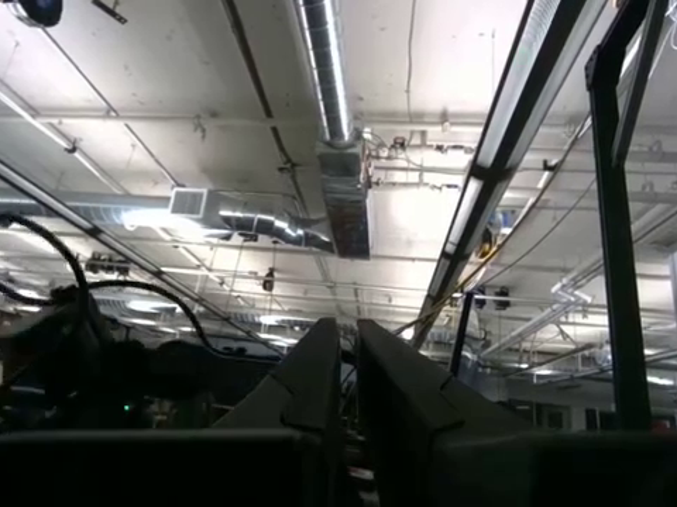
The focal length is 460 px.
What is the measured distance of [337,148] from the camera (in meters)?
2.58

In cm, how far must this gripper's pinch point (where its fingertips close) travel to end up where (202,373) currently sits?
40.7

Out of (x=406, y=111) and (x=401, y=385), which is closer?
(x=401, y=385)

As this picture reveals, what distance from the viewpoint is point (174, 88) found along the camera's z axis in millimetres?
2659

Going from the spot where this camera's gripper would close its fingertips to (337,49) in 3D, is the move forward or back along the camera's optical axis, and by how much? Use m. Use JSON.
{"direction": "forward", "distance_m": 1.855}

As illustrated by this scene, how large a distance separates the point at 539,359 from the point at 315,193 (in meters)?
3.09

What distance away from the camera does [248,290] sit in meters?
5.14

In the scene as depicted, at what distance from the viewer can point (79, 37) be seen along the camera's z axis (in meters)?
2.37

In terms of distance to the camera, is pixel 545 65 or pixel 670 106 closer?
pixel 545 65

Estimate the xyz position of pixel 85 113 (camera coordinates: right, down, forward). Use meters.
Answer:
(-1.699, -0.943, 2.941)

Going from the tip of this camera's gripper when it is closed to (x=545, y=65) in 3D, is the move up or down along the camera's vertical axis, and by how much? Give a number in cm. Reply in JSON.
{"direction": "up", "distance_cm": 62.0}

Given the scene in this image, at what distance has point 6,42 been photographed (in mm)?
2435

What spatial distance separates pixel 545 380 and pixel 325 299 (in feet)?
8.09

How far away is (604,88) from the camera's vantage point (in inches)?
39.44

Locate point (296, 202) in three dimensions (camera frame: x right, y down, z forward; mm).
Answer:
(-345, -419, 3721)

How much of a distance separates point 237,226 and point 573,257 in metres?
2.78

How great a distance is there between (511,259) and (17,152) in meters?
4.17

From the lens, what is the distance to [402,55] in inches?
90.87

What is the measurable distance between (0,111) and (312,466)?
3868 millimetres

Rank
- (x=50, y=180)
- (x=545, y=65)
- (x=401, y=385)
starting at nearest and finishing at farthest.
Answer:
(x=401, y=385), (x=545, y=65), (x=50, y=180)

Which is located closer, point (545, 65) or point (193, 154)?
point (545, 65)

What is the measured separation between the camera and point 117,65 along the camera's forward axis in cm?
253.0

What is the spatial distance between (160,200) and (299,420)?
3.78 m

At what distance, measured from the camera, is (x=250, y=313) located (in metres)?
5.18

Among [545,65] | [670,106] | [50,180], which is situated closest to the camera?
[545,65]

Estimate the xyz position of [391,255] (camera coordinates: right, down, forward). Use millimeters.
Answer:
(488, 21, 4349)

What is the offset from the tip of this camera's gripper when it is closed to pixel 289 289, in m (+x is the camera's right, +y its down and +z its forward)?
(-0.570, 0.394, 5.129)
